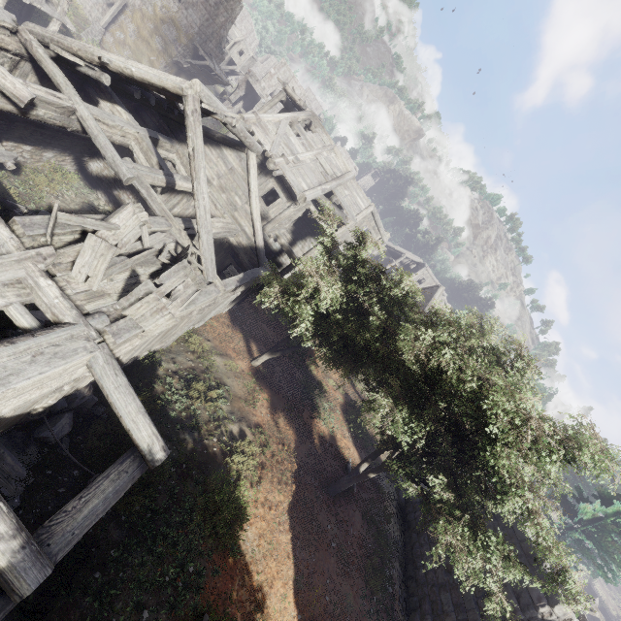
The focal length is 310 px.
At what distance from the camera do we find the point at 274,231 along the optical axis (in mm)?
19078

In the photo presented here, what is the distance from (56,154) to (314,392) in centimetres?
1600

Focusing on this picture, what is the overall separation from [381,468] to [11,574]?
9.52 m

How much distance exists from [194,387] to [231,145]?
9972mm

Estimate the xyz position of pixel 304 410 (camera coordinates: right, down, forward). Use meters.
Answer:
(-0.28, 4.49, 13.88)

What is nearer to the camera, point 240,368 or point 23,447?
point 23,447

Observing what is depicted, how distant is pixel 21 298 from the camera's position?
16.8 ft

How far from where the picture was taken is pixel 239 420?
425 inches

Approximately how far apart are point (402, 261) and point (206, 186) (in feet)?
137

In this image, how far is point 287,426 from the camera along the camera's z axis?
12.4 meters

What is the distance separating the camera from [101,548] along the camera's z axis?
19.7 ft

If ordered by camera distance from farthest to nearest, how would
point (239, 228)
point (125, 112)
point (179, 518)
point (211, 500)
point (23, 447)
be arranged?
point (239, 228)
point (125, 112)
point (211, 500)
point (179, 518)
point (23, 447)

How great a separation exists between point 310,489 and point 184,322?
23.5 feet

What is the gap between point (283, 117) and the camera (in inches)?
692

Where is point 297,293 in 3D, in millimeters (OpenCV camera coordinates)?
(-451, -584, 10688)

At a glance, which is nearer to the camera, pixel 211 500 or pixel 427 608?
pixel 211 500

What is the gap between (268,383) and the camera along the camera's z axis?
44.6 feet

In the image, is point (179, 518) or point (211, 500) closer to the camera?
point (179, 518)

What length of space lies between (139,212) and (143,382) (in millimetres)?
5082

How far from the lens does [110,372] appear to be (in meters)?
5.55

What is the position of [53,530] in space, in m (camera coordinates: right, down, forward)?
(-3.72, 3.19, 4.50)

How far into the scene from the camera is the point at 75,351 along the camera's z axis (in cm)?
516

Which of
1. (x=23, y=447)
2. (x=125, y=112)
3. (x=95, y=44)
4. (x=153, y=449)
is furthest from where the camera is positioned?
(x=95, y=44)
